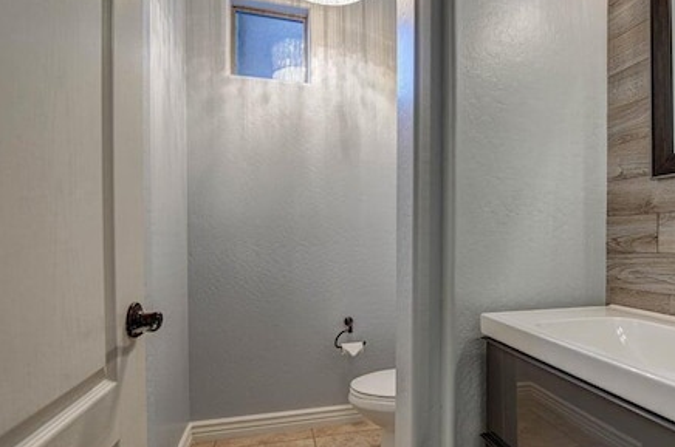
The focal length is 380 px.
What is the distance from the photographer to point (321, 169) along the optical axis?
7.62 ft

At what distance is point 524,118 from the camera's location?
3.98 ft

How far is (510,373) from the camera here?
99 centimetres

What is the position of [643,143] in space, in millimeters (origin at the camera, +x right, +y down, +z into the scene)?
(994, -259, 1150)

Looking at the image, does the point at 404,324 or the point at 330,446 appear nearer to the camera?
the point at 404,324

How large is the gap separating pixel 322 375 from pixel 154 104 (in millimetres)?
1639

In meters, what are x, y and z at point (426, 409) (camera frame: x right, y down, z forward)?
(0.29, 0.60, 1.17)

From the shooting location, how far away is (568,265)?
4.02ft

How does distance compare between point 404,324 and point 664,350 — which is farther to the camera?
point 404,324

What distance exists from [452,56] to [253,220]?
1440 millimetres

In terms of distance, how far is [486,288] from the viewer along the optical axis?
3.78 feet

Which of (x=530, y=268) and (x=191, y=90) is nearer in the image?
(x=530, y=268)

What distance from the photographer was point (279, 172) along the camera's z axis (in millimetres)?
2284

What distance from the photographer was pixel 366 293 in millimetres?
2338

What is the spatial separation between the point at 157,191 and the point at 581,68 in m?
1.63

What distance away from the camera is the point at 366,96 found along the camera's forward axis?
238cm

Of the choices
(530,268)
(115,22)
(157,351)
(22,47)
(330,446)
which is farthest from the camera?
(330,446)

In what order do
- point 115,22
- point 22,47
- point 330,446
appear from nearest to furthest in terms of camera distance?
1. point 22,47
2. point 115,22
3. point 330,446

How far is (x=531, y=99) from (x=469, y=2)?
0.36m

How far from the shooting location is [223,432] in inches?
84.4

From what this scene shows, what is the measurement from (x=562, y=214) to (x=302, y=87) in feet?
5.34

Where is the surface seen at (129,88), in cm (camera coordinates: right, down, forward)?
(-41, -27, 85)

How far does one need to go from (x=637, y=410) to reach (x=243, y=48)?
2429mm
